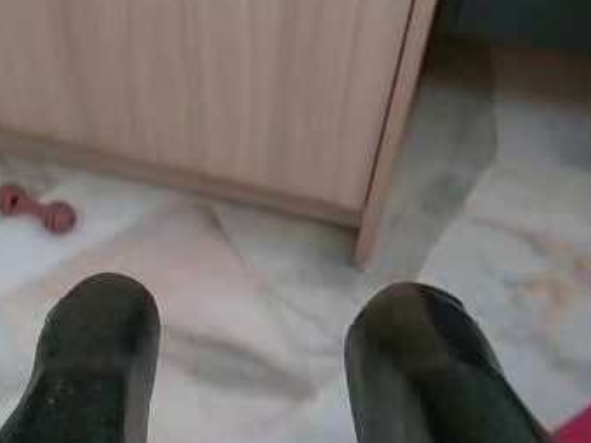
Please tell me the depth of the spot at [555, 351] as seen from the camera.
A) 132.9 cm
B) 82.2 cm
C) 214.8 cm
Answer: B
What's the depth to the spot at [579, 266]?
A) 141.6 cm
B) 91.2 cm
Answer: B
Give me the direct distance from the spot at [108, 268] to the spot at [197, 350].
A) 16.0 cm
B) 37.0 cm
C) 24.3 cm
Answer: A
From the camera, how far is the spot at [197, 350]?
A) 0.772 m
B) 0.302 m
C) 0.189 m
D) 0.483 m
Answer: A
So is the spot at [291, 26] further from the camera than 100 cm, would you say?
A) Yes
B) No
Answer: B
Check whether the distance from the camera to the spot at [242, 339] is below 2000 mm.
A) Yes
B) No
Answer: A
